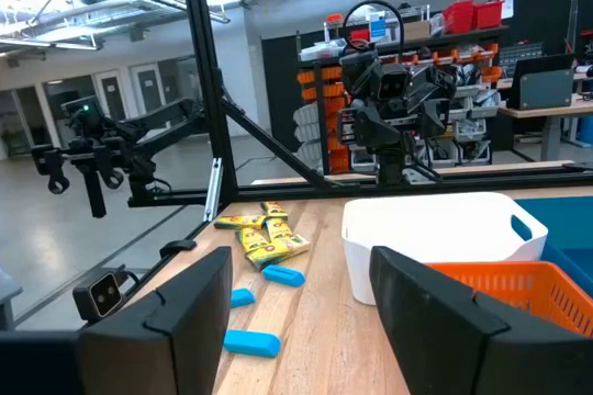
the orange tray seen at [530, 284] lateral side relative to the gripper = Right.
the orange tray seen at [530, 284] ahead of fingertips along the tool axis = 182 millimetres.
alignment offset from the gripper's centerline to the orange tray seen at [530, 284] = Right by 234 millimetres / down by 133 millimetres.
